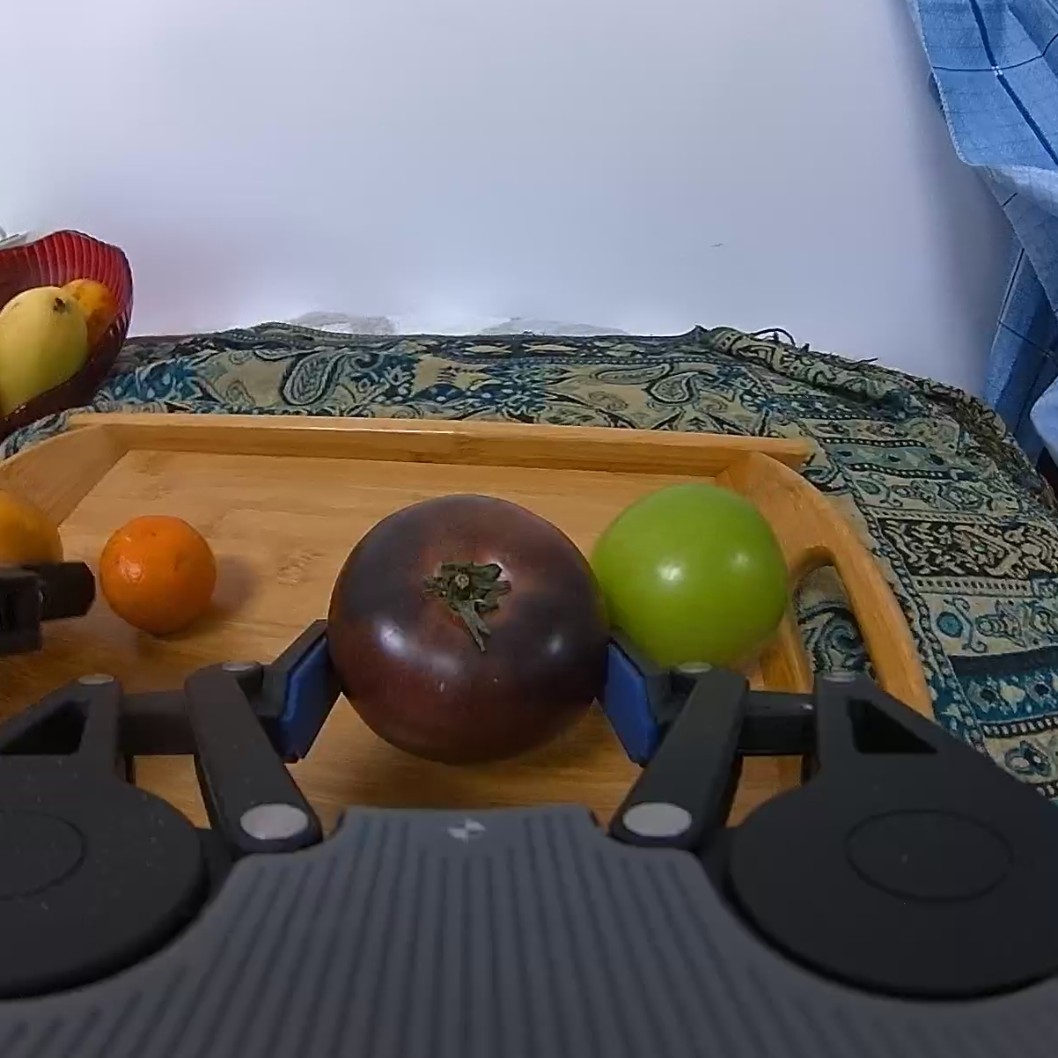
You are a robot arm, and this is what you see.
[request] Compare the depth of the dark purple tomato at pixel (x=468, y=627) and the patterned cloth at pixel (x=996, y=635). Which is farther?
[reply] the patterned cloth
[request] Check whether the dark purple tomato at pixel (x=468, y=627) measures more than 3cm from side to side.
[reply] yes
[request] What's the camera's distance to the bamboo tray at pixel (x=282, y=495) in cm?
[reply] around 28.0cm
